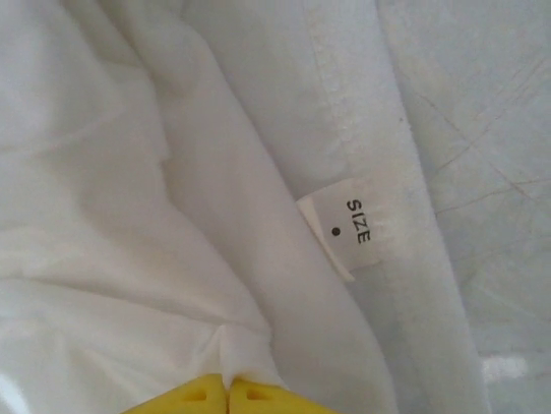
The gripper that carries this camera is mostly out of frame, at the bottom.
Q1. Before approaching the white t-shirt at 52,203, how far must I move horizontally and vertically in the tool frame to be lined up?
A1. left 0.054 m; up 0.030 m

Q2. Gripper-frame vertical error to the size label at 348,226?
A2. up 0.029 m

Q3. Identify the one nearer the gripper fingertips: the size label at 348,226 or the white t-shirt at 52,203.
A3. the size label

